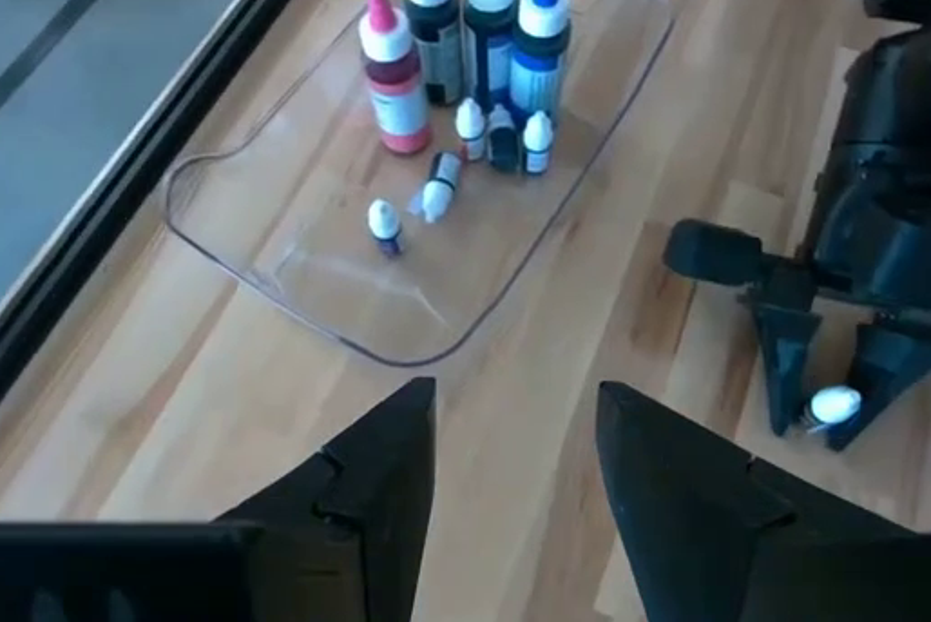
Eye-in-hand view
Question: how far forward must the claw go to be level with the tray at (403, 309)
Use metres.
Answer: Estimated 0.246 m.

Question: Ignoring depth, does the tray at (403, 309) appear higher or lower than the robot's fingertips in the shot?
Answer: The tray at (403, 309) is higher in the shot.

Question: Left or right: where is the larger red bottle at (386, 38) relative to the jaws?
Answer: The larger red bottle at (386, 38)? left.

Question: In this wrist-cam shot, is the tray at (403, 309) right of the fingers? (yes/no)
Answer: no

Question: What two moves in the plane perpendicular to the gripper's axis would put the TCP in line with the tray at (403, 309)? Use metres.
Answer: In the gripper frame, pointing the fingers straight at the tray at (403, 309) calls for a shift of 0.054 m to the left and 0.070 m down.

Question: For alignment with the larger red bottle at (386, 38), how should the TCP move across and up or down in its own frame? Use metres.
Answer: Move the gripper 0.058 m to the left and 0.084 m up.

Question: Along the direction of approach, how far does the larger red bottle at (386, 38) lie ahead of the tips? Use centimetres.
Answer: Close to 25.1 cm.

